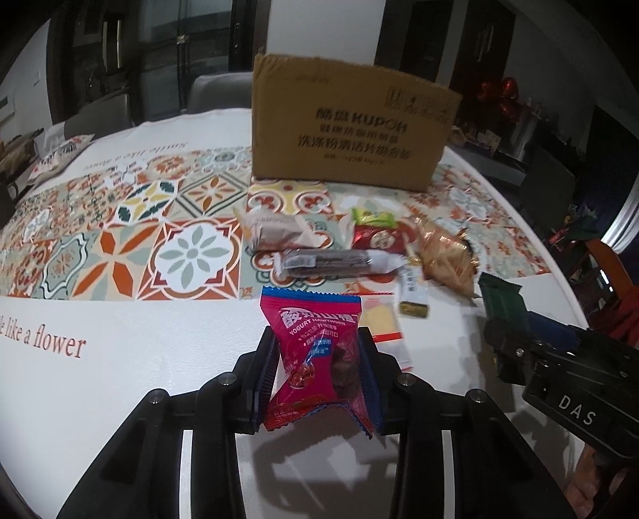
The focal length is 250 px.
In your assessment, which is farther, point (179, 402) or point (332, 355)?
point (332, 355)

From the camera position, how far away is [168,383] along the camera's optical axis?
12.6 cm

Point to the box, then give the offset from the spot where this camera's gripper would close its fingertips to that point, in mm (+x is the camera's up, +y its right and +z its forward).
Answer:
(352, 123), offset (193, 38, 97)

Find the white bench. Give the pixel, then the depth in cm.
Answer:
(139,359), 13.1 cm

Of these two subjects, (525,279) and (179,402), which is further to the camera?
(525,279)

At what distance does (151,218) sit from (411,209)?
0.30m

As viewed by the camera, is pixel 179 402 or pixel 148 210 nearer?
pixel 179 402

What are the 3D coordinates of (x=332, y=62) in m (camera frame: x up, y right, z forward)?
(0.199, 0.015, 0.171)

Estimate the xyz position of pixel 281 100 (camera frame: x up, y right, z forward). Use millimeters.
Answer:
(171, -35, 202)

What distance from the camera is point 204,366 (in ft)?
0.45

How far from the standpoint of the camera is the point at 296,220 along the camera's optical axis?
230 millimetres

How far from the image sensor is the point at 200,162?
0.31 metres

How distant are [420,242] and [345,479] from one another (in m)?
0.19

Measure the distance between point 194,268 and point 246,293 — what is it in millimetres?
53

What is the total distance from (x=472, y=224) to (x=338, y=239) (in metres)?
0.20

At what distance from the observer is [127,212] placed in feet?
0.74

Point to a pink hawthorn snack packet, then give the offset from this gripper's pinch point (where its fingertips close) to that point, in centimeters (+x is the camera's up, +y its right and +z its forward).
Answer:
(315, 355), offset (0.2, 0.0, -3.7)

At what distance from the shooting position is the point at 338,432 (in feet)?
0.40

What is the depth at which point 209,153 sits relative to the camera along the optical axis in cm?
32.8

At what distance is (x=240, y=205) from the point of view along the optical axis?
9.62 inches
